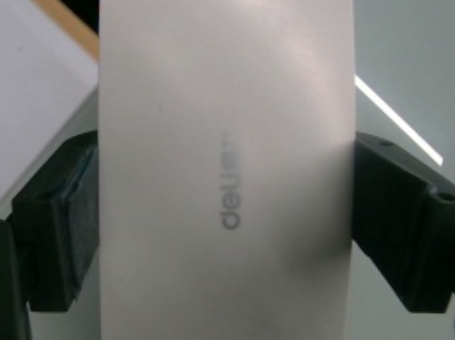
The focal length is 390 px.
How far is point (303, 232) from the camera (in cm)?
9.2
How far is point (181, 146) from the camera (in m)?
0.09
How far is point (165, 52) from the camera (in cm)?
8.8
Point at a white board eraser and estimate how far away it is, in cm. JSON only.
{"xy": [227, 89], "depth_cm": 8.9}
